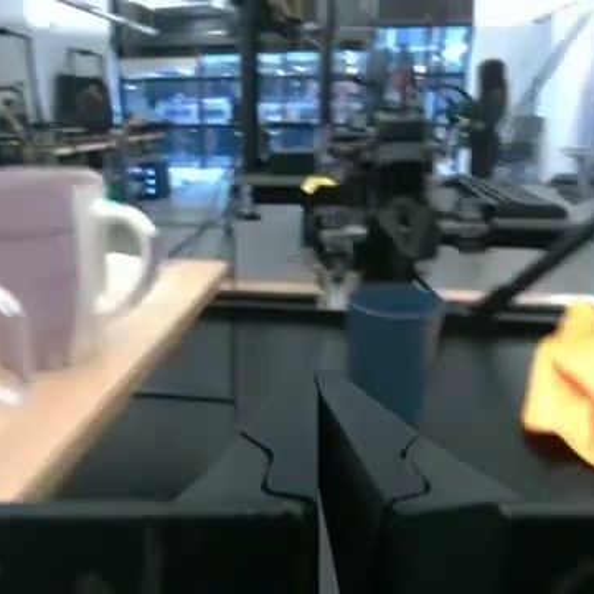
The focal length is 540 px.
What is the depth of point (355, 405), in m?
0.086
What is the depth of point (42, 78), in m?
5.192
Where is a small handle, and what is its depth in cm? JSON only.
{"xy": [113, 213], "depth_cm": 29.2}
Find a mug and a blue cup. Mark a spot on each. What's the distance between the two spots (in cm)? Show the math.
Mug: pixel (27, 216), depth ≈ 26.2 cm
Blue cup: pixel (390, 357), depth ≈ 45.8 cm
Gap in the image plane ≈ 24.1 cm
Depth gap = 45.8 - 26.2 = 19.6 cm
Total distance = √(gap in the image plane² + depth gap²) = √(24.1² + 19.6²) = 31.1 cm
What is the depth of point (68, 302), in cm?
28.8
